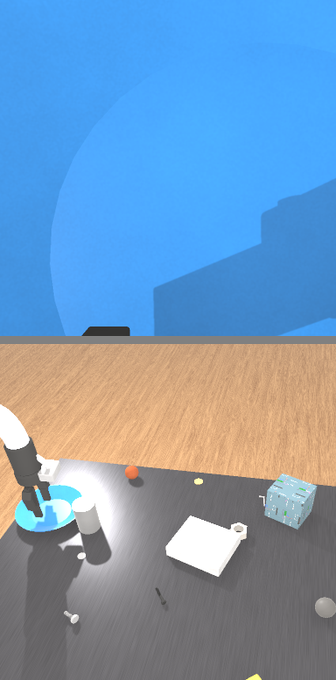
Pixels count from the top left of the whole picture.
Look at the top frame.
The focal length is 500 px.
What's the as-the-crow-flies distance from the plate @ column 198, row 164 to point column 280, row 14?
4.0 centimetres.
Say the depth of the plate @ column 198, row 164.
12.1 centimetres.
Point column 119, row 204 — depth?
12.4 centimetres.
